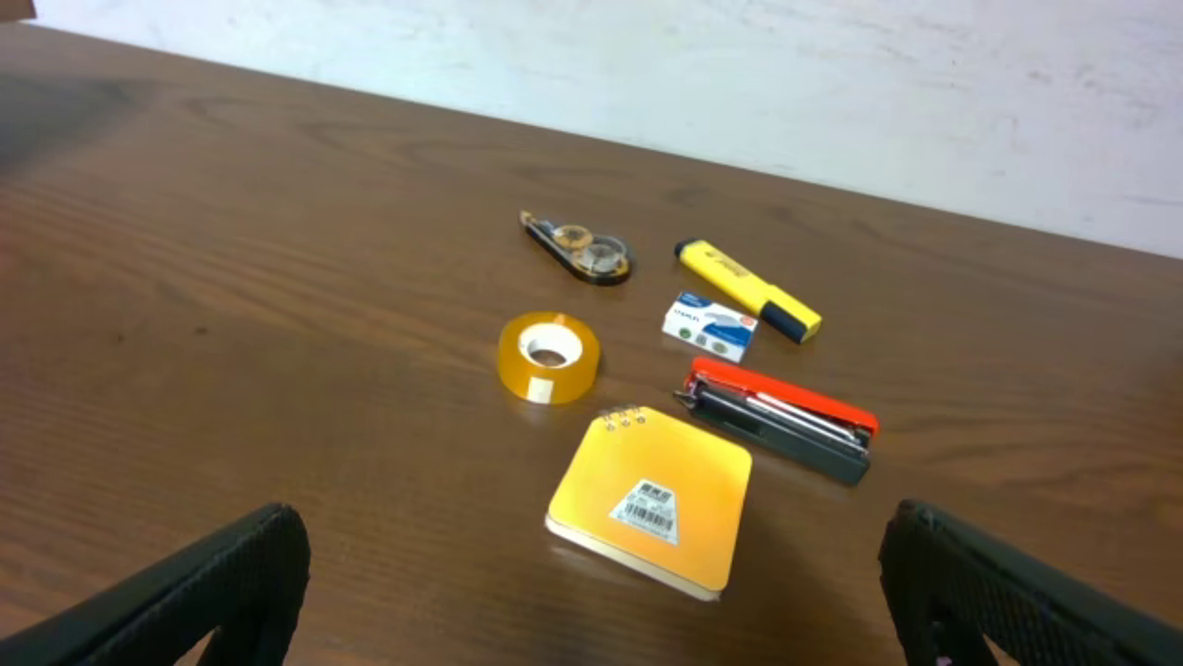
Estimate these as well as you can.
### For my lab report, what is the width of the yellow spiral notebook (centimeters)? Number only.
7.8

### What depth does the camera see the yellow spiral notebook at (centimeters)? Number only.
26.5

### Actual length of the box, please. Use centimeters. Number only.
5.1

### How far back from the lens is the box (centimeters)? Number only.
36.7

